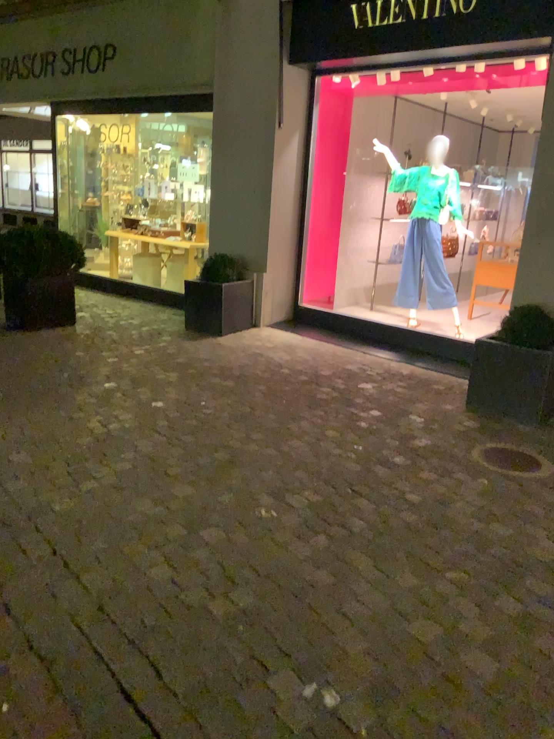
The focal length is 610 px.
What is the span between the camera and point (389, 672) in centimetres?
186

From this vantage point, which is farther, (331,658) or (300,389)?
(300,389)

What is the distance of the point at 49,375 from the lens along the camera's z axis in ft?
14.5

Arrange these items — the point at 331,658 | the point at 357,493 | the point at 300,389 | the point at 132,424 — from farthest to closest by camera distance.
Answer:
the point at 300,389 → the point at 132,424 → the point at 357,493 → the point at 331,658

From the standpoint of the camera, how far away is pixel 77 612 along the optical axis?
6.76 ft

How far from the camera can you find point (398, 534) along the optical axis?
2623 mm

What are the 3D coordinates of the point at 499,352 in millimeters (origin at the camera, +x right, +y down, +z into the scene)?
(1502, -62, 4109)

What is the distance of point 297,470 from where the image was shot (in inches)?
126

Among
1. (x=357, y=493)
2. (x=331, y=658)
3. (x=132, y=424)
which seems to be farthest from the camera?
(x=132, y=424)

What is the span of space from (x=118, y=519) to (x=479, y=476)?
1.85 metres

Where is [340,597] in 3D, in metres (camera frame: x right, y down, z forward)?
(0.23, 0.85, 2.20)

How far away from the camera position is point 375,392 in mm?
4430

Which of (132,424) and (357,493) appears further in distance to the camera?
(132,424)

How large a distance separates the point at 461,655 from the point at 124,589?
1168 millimetres

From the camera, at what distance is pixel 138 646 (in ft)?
6.30

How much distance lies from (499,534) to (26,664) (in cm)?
193

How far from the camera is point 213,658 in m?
1.89

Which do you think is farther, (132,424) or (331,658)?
(132,424)

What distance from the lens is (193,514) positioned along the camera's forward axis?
2719 millimetres

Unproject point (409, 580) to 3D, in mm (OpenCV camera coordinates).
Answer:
(507, 828, 2312)

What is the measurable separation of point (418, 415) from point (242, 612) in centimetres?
224

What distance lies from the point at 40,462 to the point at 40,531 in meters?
0.68

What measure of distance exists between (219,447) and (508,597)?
1.71m
